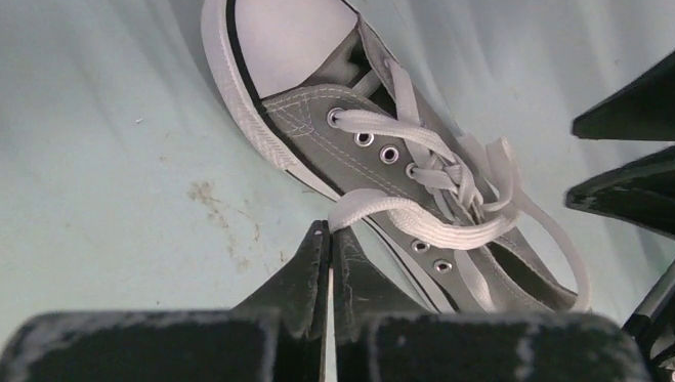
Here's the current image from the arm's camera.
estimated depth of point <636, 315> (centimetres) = 39.9
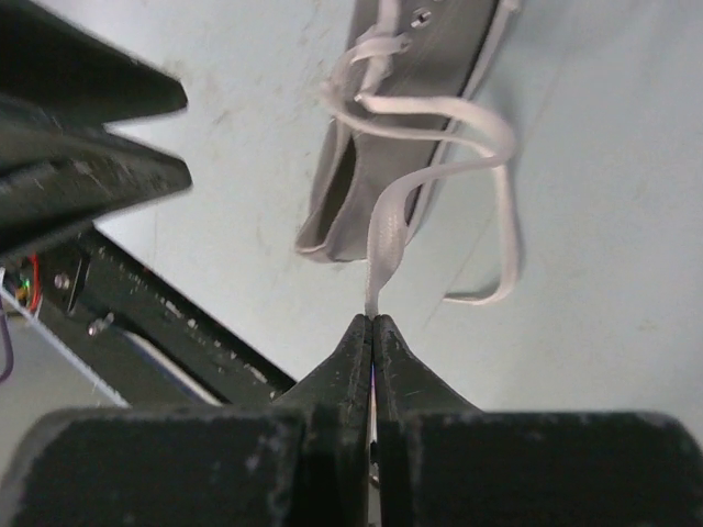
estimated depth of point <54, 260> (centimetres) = 47.6
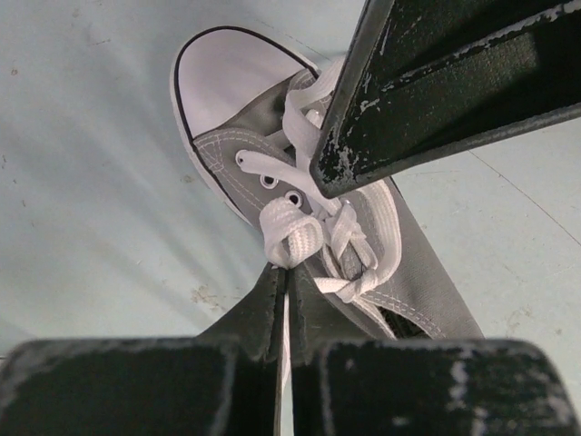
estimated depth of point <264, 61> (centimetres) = 20.6
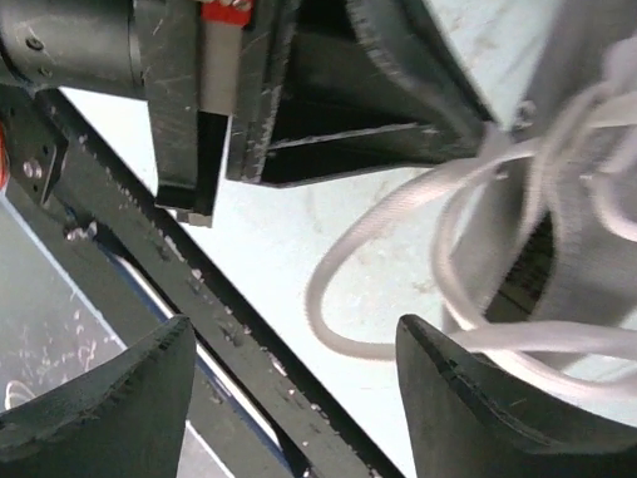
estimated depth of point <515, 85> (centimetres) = 20.9
